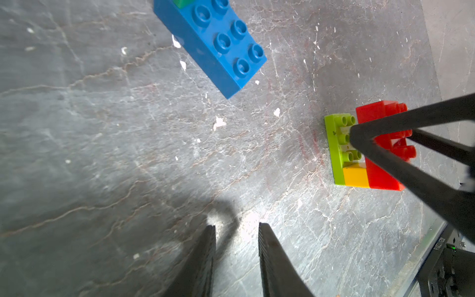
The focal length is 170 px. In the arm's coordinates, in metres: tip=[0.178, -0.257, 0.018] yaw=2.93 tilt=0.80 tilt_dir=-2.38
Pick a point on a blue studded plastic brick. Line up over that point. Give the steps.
Blue studded plastic brick: at (206, 27)
Where the gripper would land: (229, 231)
Error right in the picture ≈ -0.025 m
Error up in the picture ≈ 0.106 m
Picture right, in the arm's axes = (cos(yaw), sin(yaw)) = (cos(2.93), sin(2.93)) = (-0.978, 0.210)
Picture up, in the arm's axes = (-sin(yaw), cos(yaw)) = (-0.210, -0.978)
Move = error right × picture right + error up × picture up = -0.025 × (-0.978, 0.210) + 0.106 × (-0.210, -0.978) = (0.002, -0.109) m
Goal = tip + move = (0.178, -0.257) + (0.002, -0.109) = (0.180, -0.366) m
Distance to move = √(0.002² + (-0.109)²) = 0.109 m
Already lined up (within 0.02 m)? 0.109 ≥ 0.02, so no
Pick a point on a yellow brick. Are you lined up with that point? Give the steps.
Yellow brick: at (355, 174)
Where the gripper would land: (229, 231)
Error right in the picture ≈ 0.111 m
Error up in the picture ≈ 0.030 m
Picture right, in the arm's axes = (cos(yaw), sin(yaw)) = (cos(2.93), sin(2.93)) = (-0.978, 0.210)
Picture up, in the arm's axes = (-sin(yaw), cos(yaw)) = (-0.210, -0.978)
Move = error right × picture right + error up × picture up = 0.111 × (-0.978, 0.210) + 0.030 × (-0.210, -0.978) = (-0.115, -0.006) m
Goal = tip + move = (0.178, -0.257) + (-0.115, -0.006) = (0.063, -0.263) m
Distance to move = √((-0.115)² + (-0.006)²) = 0.115 m
Lined up (within 0.02 m)? 0.115 ≥ 0.02, so no
